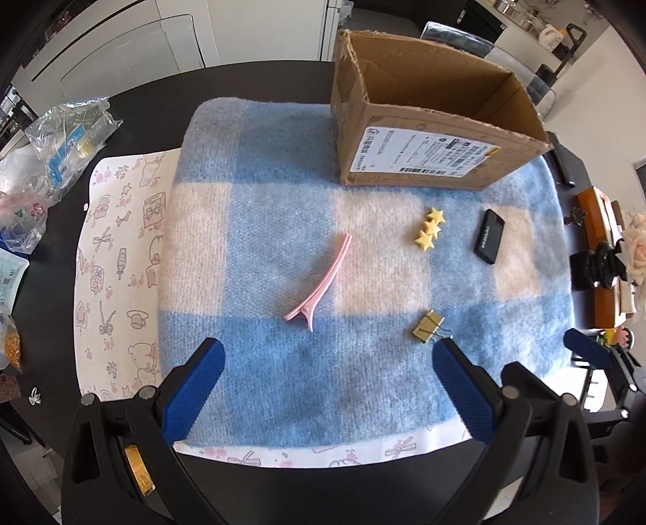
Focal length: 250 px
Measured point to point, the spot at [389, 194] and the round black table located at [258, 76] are 0.29 m apart.
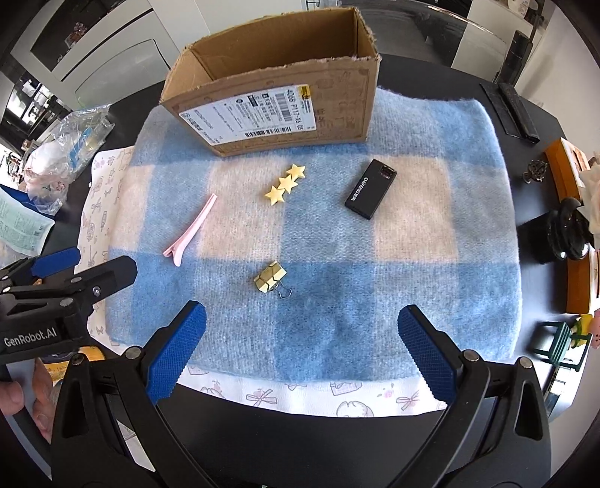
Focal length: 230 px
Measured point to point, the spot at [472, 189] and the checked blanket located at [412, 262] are 0.13 m apart.
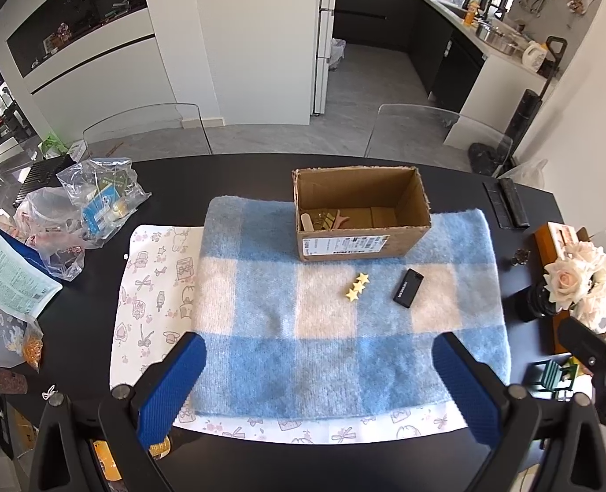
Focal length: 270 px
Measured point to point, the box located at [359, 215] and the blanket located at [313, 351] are 0.26 m apart.
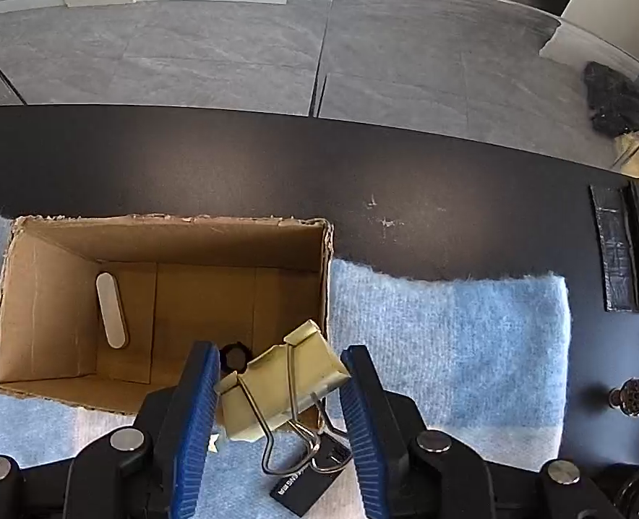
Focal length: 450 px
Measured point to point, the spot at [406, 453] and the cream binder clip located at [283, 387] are 0.04 m apart.
